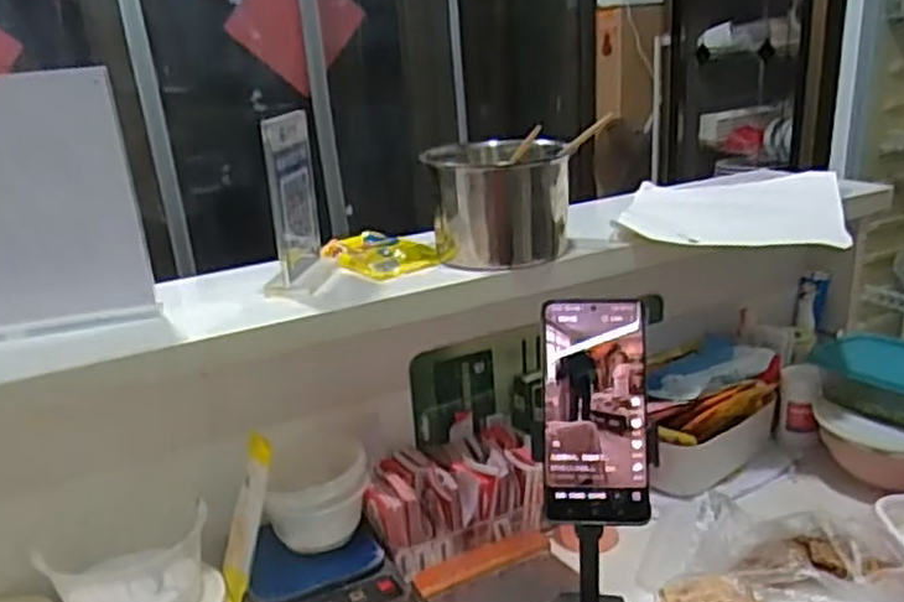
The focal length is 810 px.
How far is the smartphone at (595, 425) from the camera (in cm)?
57.9
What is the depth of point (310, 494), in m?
0.79
